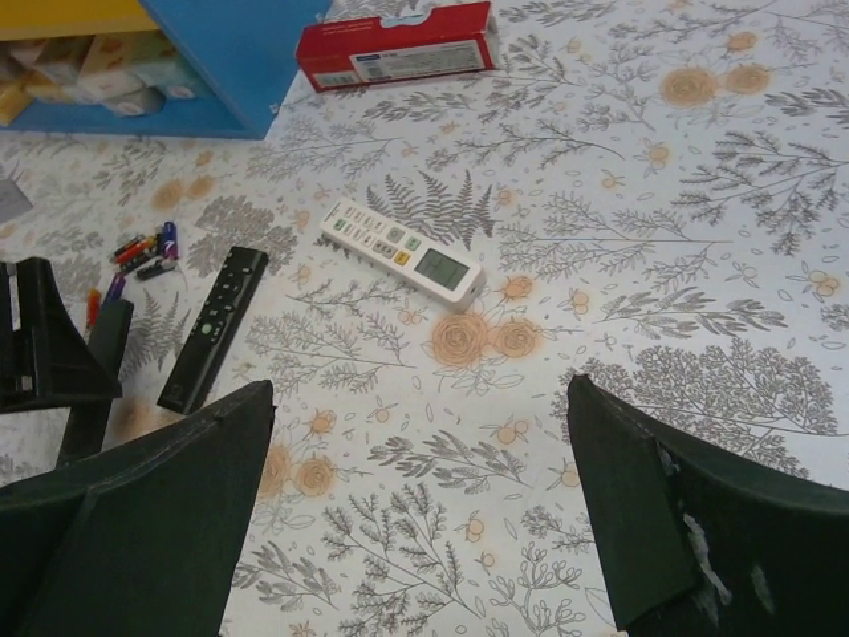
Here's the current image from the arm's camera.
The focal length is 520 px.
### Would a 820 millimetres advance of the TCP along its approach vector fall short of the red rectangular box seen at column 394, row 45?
no

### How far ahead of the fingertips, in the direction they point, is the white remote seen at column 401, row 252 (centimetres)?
21.4 centimetres

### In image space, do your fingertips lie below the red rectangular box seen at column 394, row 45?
yes

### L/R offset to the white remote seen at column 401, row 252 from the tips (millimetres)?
18 millimetres left

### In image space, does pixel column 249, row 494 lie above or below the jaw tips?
below

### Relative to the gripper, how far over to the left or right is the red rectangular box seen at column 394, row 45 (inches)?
1.1 inches left

